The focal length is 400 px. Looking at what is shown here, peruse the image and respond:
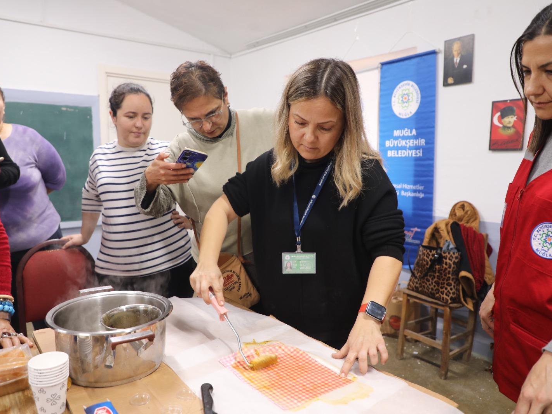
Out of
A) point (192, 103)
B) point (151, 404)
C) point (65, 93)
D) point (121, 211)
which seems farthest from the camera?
point (65, 93)

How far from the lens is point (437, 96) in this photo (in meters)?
3.46

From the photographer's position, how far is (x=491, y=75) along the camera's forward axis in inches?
122

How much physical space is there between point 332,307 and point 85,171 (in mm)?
3964

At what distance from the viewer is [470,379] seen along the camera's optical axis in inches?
121

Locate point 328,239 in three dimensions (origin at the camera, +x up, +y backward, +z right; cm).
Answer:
(-11, -135, 17)

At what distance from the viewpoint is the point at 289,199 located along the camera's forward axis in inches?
56.3

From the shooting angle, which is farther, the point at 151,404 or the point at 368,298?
the point at 368,298

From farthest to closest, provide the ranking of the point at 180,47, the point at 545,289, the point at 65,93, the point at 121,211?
1. the point at 180,47
2. the point at 65,93
3. the point at 121,211
4. the point at 545,289

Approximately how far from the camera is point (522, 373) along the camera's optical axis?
48.6 inches

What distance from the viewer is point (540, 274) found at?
1137mm

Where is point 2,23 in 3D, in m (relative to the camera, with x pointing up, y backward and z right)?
(1.78, -3.85, -2.66)

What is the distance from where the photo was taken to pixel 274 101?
4990 millimetres

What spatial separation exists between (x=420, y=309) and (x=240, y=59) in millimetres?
3880

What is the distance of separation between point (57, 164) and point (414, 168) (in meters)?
2.91

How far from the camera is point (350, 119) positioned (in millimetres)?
1324

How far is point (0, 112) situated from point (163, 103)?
2662 mm

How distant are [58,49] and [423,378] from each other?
183 inches

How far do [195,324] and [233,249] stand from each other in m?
0.44

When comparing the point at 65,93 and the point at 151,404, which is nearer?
the point at 151,404

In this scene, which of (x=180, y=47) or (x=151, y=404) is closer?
(x=151, y=404)

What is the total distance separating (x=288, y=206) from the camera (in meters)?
1.42

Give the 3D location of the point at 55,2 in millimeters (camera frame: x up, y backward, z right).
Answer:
(2109, -4108, -2277)
